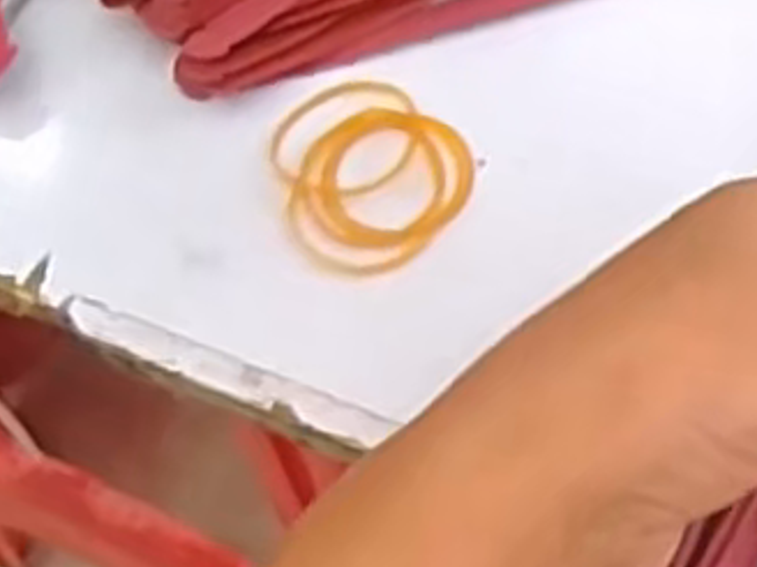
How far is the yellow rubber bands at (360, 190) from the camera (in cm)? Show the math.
Opposite edges: (269, 165), (476, 165)
Real span ≈ 6.0 cm
Apparent span = 476 - 269 = 207 px
Focal length ≈ 1460 px
Distance = focal length · real span / apparent span = 1460 · 6.0 / 207 = 42.3 cm
